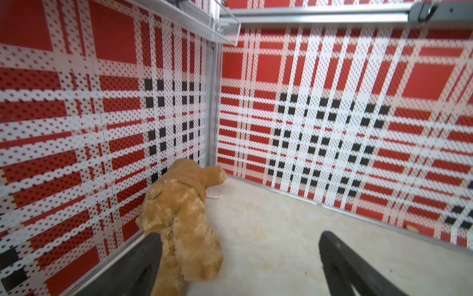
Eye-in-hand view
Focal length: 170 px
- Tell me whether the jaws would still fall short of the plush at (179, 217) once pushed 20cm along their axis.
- No.
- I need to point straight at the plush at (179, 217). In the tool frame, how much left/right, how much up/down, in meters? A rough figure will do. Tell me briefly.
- It's 0.09m left and 0.13m down.
